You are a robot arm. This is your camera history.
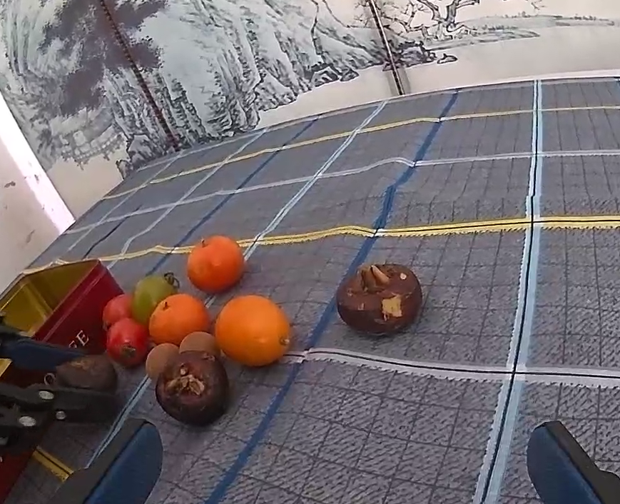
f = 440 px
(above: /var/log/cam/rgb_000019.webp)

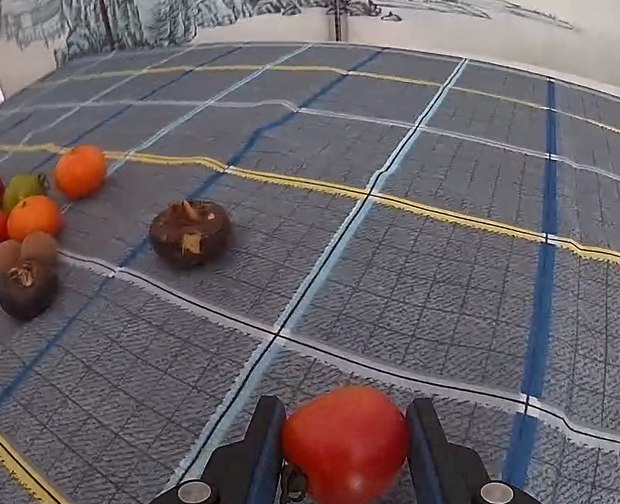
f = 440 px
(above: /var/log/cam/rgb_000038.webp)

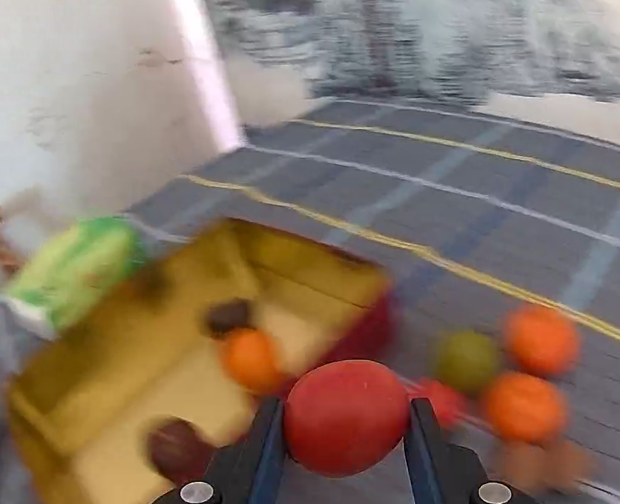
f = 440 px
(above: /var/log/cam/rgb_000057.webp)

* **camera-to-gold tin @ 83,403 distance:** 29 cm
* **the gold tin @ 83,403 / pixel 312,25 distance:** 82 cm
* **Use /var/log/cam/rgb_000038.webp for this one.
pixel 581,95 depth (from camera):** 40 cm
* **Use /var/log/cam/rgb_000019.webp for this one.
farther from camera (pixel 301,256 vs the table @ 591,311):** Pixel 301,256
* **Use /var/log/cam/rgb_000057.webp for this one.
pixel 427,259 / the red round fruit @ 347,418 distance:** 26 cm
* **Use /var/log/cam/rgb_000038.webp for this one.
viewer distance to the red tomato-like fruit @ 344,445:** 10 cm
